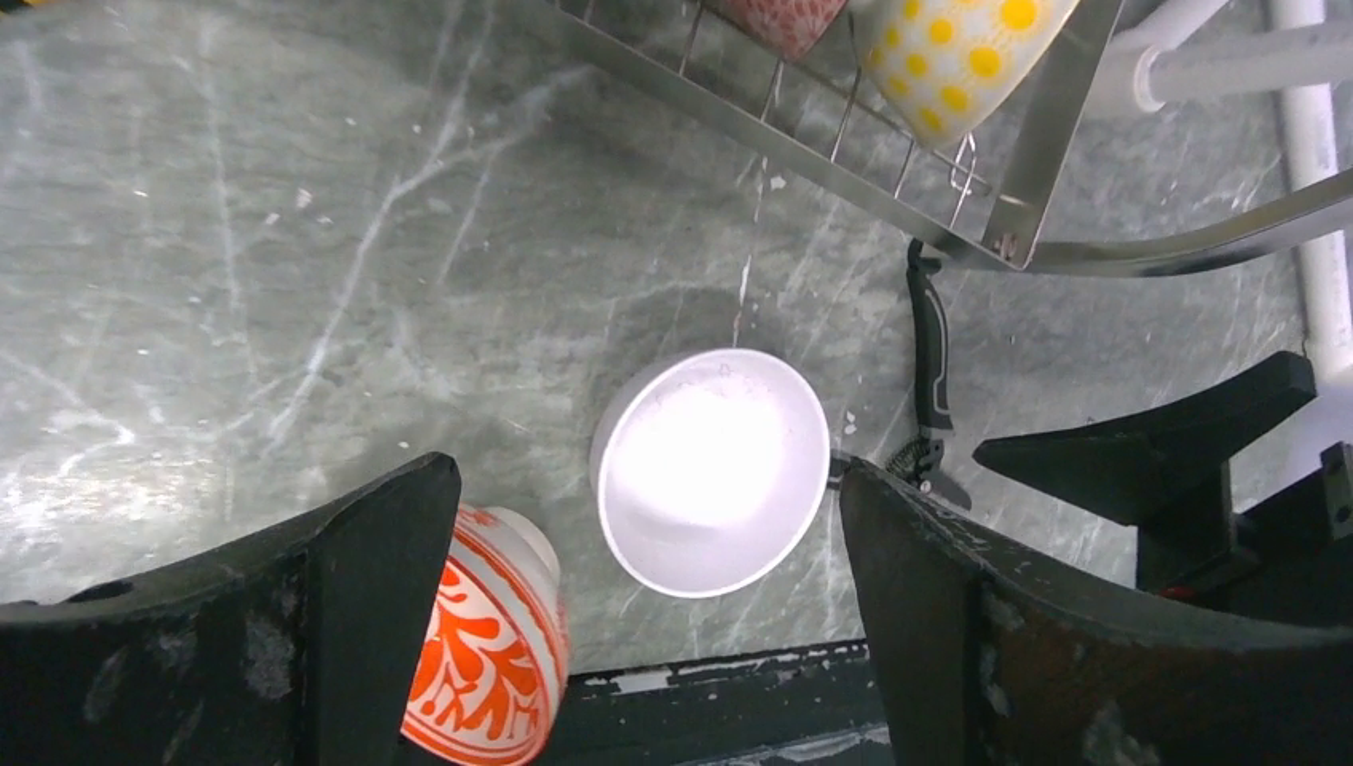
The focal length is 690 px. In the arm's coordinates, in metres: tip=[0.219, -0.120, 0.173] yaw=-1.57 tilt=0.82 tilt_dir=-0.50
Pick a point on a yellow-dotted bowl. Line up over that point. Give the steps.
Yellow-dotted bowl: pixel (946, 51)
Spot straight below the gripper: (486, 359)
Gap right in the image ≈ 0.128 m
Gap up in the image ≈ 0.111 m
Image right, in the arm's axes = (cos(yaw), sin(yaw)) = (cos(-1.57), sin(-1.57)) = (0.001, -1.000)
Image up, in the arm's axes = (-sin(yaw), cos(yaw)) = (1.000, 0.001)
Move = gap right × image right + gap up × image up = 0.128 × (0.001, -1.000) + 0.111 × (1.000, 0.001) = (0.111, -0.128) m
Target = tip + move = (0.219, -0.120) + (0.111, -0.128) = (0.330, -0.248) m
Distance to move = √(0.111² + (-0.128)²) = 0.169 m
Lined up before the move (within 0.02 m)? 0.169 ≥ 0.02, so no
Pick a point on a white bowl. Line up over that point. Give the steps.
White bowl: pixel (712, 442)
Spot straight below the gripper: (486, 359)
Gap right in the image ≈ 0.110 m
Gap up in the image ≈ -0.049 m
Image right, in the arm's axes = (cos(yaw), sin(yaw)) = (cos(-1.57), sin(-1.57)) = (0.001, -1.000)
Image up, in the arm's axes = (-sin(yaw), cos(yaw)) = (1.000, 0.001)
Move = gap right × image right + gap up × image up = 0.110 × (0.001, -1.000) + (-0.049) × (1.000, 0.001) = (-0.049, -0.110) m
Target = tip + move = (0.219, -0.120) + (-0.049, -0.110) = (0.170, -0.230) m
Distance to move = √((-0.049)² + (-0.110)²) = 0.120 m
Lined up before the move (within 0.02 m)? 0.120 ≥ 0.02, so no
